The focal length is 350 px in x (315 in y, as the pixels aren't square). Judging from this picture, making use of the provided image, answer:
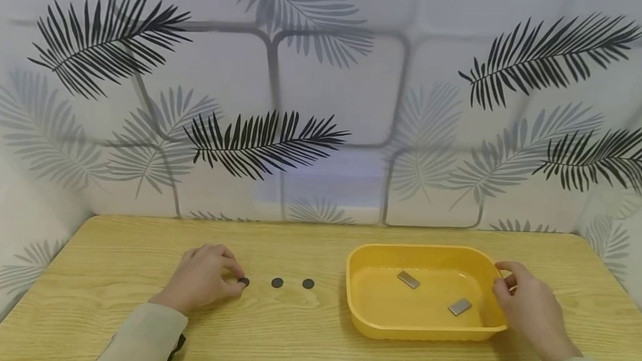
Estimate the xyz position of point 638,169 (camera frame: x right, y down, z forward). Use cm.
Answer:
(53.3, -2.0, 56.2)

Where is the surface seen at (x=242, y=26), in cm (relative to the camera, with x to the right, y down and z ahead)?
(-10.5, -22.9, 48.5)

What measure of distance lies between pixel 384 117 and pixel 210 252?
0.364 metres

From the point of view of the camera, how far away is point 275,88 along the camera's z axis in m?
0.542

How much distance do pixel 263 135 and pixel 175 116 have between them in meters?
0.141

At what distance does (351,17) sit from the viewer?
46.9 cm

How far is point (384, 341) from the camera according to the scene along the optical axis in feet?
1.645

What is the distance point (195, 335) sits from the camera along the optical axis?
50.7 centimetres

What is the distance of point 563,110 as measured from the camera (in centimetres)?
52.8

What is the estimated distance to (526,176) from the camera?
24.31 inches

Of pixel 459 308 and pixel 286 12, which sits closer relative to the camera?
pixel 286 12

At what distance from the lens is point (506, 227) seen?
68.3 cm

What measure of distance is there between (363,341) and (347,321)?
39mm

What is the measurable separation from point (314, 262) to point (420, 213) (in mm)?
231

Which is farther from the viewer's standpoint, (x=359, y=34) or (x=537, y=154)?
(x=537, y=154)

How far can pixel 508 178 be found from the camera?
624 mm

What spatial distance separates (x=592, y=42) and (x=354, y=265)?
19.54 inches

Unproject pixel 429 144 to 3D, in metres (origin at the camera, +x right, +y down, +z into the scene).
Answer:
(0.183, -0.067, 0.585)

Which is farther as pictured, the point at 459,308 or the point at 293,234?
the point at 293,234

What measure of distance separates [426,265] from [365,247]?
0.369 feet

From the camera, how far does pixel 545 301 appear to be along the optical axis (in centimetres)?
43.1
